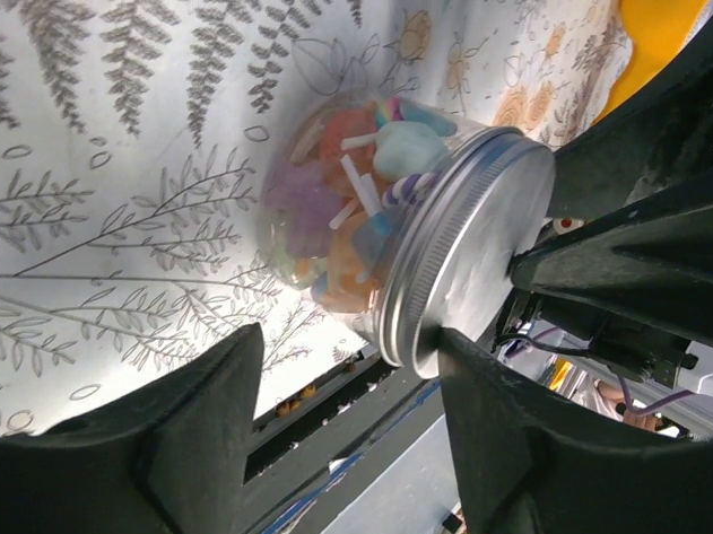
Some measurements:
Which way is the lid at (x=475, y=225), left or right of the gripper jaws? right
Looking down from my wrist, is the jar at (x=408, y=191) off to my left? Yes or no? no
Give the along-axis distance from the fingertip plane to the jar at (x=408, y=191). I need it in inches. 0.8
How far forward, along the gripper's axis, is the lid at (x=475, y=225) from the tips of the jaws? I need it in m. 0.010
